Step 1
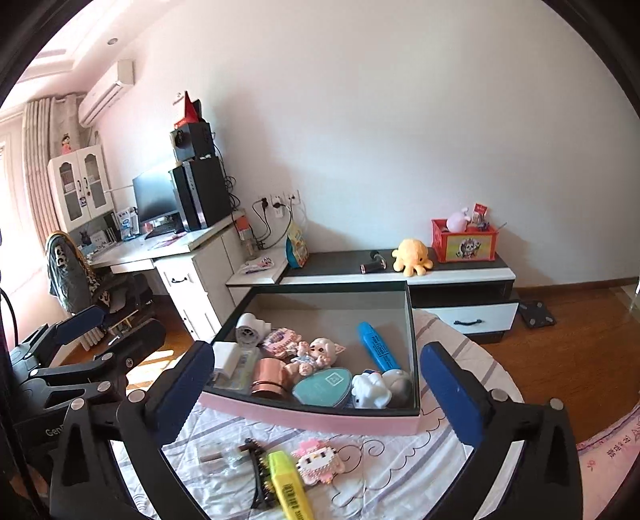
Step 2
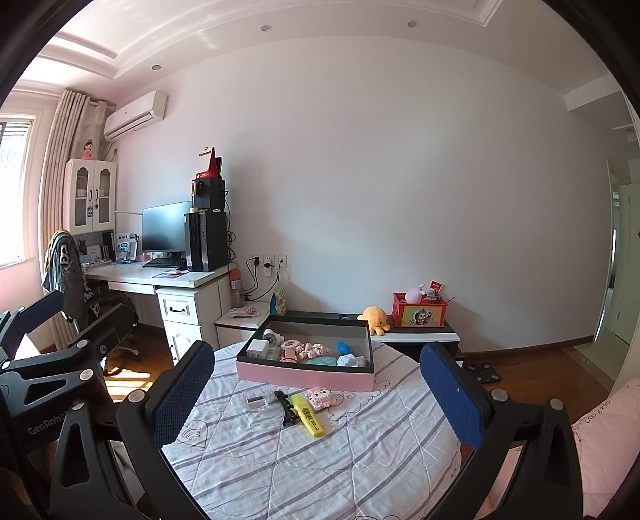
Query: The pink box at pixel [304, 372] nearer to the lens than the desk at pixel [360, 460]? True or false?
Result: False
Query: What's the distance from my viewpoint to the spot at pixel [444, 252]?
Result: About 1510 mm
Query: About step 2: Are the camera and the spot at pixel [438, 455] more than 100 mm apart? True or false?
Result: True
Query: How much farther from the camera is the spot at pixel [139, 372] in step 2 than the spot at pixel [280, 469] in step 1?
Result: 1187 mm
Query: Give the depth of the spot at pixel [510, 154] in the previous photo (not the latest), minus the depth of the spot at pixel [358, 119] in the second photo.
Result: -498 mm
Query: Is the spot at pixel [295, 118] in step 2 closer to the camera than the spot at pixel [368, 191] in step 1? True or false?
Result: False
